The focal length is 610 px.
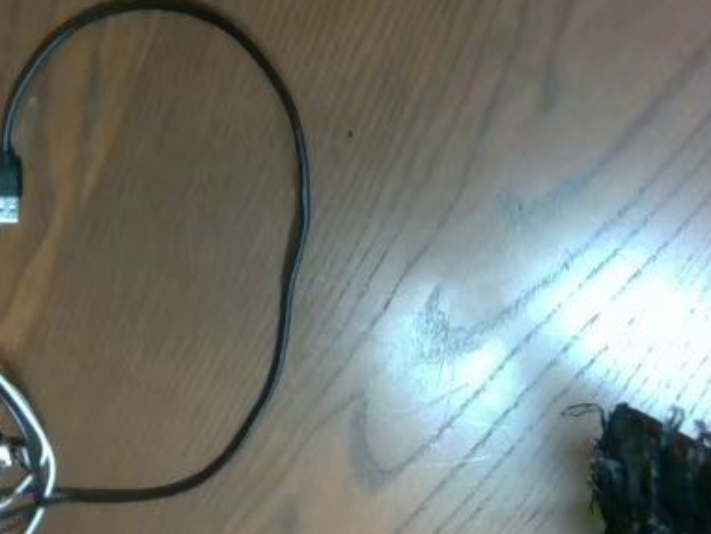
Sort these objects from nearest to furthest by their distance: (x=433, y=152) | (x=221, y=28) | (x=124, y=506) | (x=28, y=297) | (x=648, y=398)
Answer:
1. (x=221, y=28)
2. (x=433, y=152)
3. (x=28, y=297)
4. (x=648, y=398)
5. (x=124, y=506)

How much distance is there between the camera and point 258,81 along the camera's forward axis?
10.99 inches

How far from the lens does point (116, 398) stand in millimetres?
339

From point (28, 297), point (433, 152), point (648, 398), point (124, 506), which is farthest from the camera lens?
point (124, 506)

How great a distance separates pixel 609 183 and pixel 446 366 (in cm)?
12.1

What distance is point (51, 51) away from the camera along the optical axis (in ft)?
0.893

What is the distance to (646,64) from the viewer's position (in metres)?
0.280

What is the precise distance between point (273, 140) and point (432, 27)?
8.8 cm

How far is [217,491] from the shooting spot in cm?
36.2

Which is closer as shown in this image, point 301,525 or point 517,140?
point 517,140

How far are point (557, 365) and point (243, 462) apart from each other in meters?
0.183

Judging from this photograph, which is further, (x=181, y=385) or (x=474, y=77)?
(x=181, y=385)

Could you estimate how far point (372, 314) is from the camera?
0.321 metres

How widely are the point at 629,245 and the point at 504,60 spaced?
0.358 feet

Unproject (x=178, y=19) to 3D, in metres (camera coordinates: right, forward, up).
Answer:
(-0.082, 0.269, 0.114)

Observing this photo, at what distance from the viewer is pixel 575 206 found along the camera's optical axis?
0.302 m

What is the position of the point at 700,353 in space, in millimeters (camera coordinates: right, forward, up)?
(173, 329, -44)

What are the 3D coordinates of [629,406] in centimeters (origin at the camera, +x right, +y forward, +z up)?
(14.2, 33.8, -7.3)

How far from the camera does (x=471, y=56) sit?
0.277 meters

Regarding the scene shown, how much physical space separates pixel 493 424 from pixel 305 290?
0.421ft

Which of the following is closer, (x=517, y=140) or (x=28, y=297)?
(x=517, y=140)

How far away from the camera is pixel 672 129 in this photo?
290 mm

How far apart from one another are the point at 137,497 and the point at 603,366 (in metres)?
0.279
